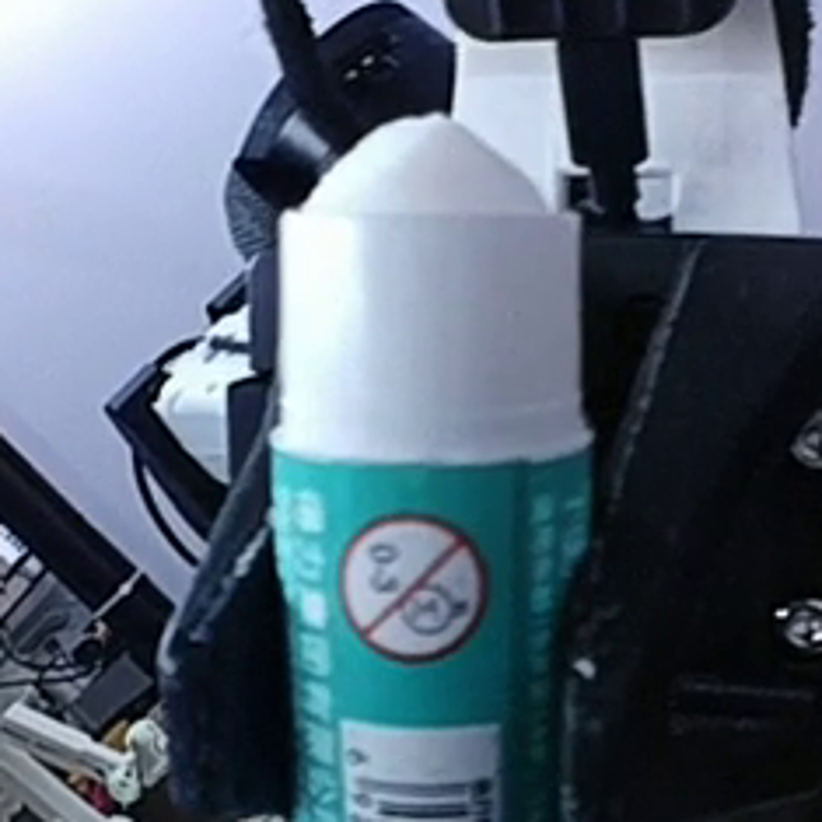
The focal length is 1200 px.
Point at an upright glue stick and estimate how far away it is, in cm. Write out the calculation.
Location: (428, 687)
Edges: (292, 661), (557, 661)
Span in pixels = 557 − 292 = 265 px
Real span ≈ 1.8 cm
Depth = focal length × real span / span in pixels = 1200 × 1.8 / 265 = 8.2 cm
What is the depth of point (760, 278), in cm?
12.2
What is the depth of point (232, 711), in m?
0.084
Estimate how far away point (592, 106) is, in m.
0.150
